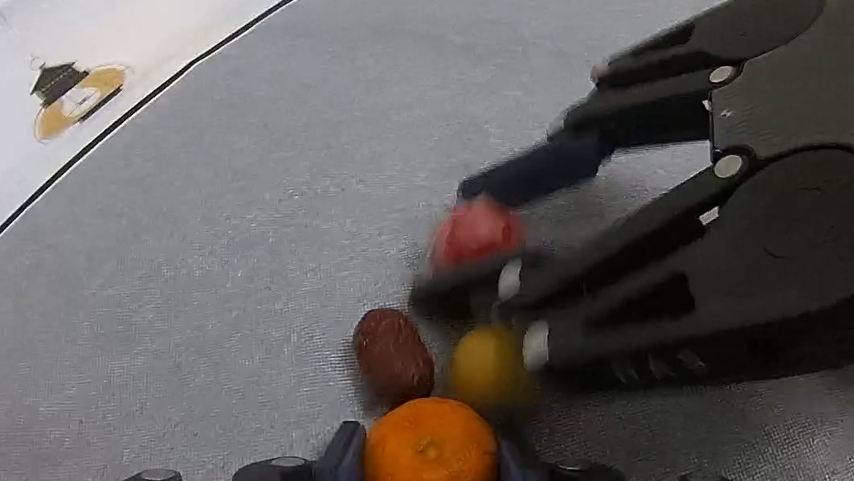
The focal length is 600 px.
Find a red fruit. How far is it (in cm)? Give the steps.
Pixel: (480, 229)
Endpoints: (432, 240), (518, 218)
Span in pixels = sqrt((518 - 432)^2 + (240 - 218)^2) = 89 px
Actual span: about 2.6 cm
Distance from the camera = focal length * actual span / span in pixels = 600 * 2.6 / 89 = 17.5 cm
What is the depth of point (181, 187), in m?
0.223
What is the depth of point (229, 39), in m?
0.293
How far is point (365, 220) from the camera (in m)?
0.204
